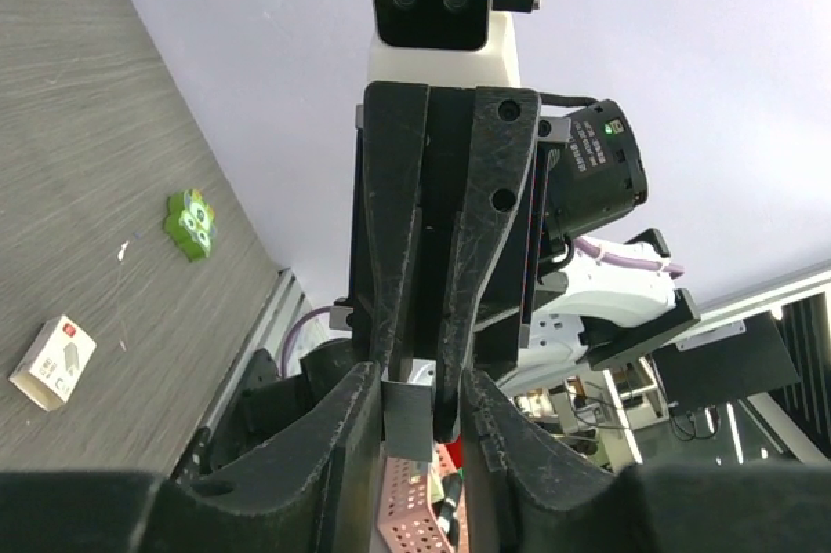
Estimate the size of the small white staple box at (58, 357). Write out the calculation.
Real size ~ 5.4 cm
Endpoints: (31, 399), (79, 327)
Size in the image = sqrt((79 - 31)**2 + (399 - 327)**2) = 87 px
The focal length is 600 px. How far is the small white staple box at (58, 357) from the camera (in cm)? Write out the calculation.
Distance from the camera = focal length * real size / size in the image = 600 * 5.4 / 87 = 37.2 cm
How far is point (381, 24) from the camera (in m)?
0.218
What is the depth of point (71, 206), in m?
0.449
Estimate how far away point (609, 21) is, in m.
0.704
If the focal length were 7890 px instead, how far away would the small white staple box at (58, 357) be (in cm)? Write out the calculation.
Distance from the camera = focal length * real size / size in the image = 7890 * 5.4 / 87 = 489.7 cm
